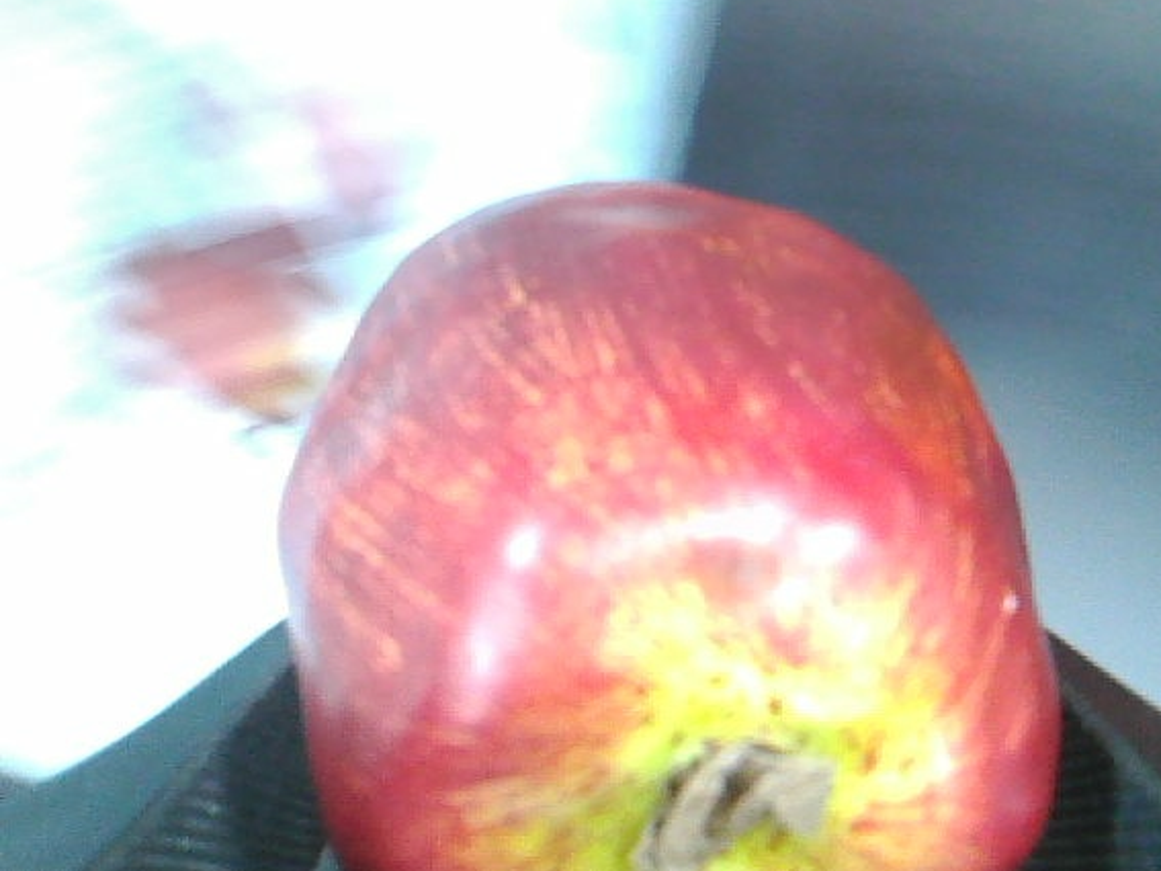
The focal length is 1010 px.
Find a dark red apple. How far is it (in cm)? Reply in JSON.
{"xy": [670, 644], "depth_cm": 7.9}
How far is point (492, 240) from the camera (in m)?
0.10
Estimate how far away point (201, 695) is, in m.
0.10
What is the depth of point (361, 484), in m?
0.09
